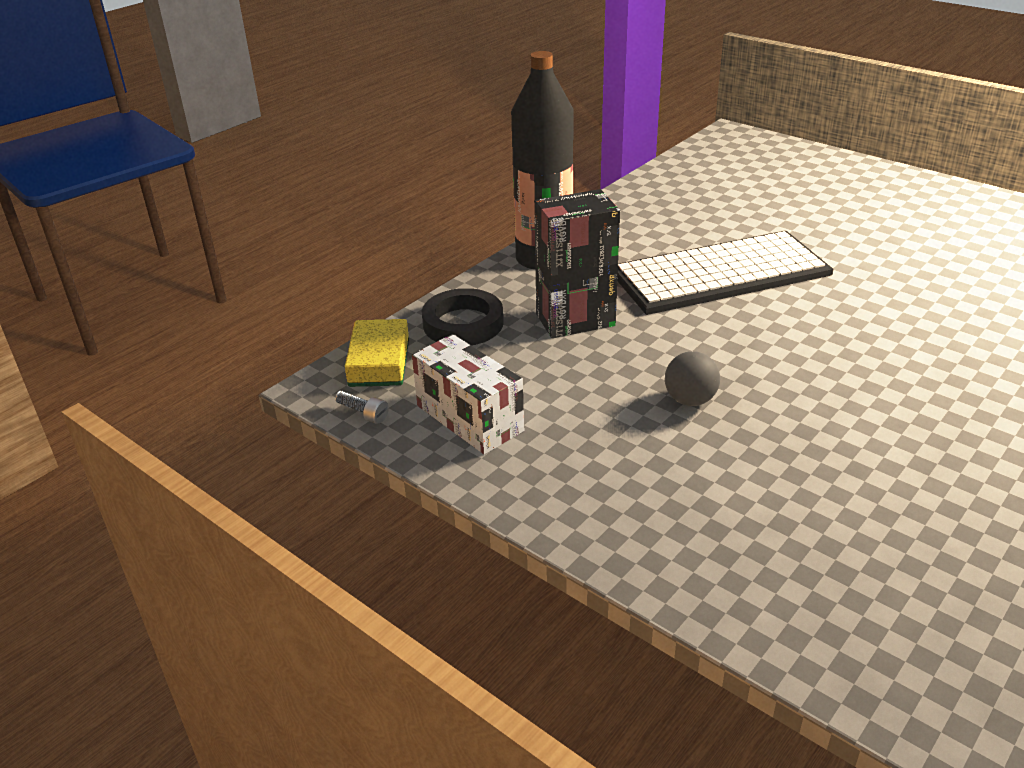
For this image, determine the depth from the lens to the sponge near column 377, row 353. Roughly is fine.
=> approx. 4 feet
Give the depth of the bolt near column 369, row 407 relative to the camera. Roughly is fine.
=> approx. 4 feet
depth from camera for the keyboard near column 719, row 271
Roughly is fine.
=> approx. 5 feet
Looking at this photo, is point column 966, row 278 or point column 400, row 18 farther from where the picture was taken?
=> point column 400, row 18
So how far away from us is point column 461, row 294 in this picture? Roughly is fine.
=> approx. 4 feet
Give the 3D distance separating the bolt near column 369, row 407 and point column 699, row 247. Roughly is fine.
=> approx. 2 feet
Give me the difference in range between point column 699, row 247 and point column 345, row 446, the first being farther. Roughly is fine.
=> approx. 1 foot
